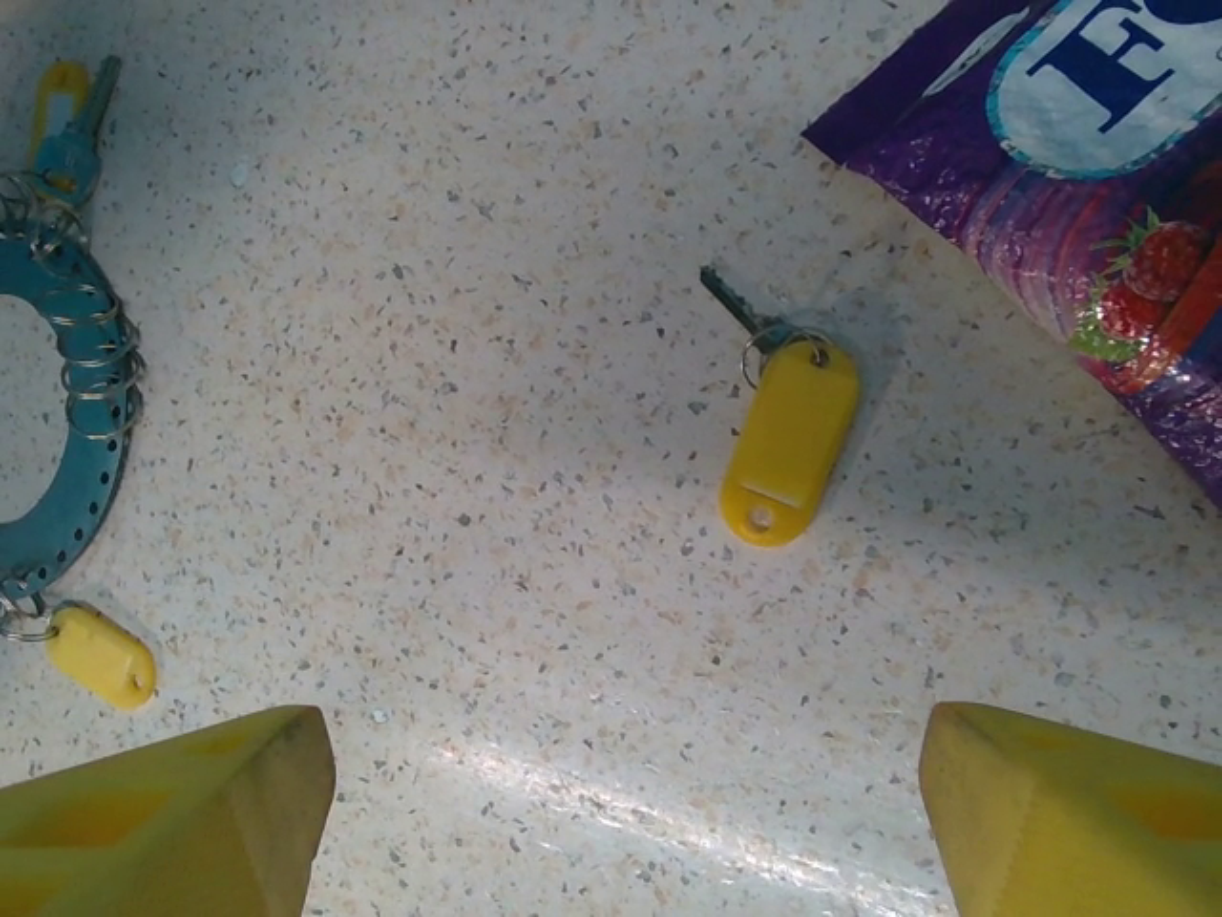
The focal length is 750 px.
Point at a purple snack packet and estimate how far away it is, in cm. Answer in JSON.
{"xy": [1045, 132], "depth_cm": 13.8}
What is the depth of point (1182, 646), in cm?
14.7
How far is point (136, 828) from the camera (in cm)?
6.4
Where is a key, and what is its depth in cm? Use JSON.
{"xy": [65, 163], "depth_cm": 26.3}
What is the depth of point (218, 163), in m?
0.24
